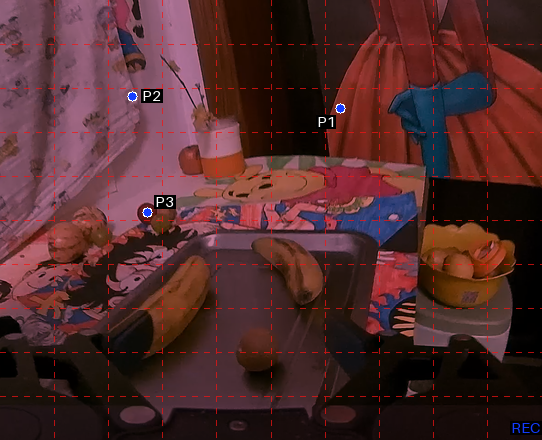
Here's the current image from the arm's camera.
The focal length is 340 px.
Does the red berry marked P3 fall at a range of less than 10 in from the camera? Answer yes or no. no
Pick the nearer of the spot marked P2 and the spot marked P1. spot marked P2
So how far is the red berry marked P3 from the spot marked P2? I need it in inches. 9.7
